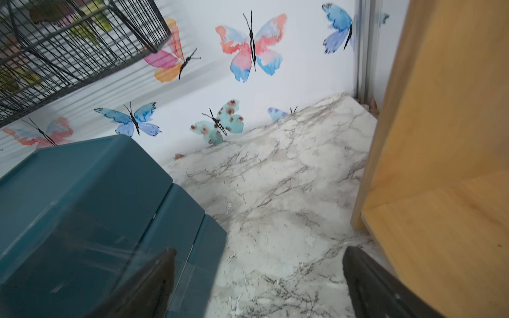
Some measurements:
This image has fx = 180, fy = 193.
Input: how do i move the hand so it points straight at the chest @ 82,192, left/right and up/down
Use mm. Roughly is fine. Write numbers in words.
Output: Left one hundred thirty-two millimetres, then up six millimetres.
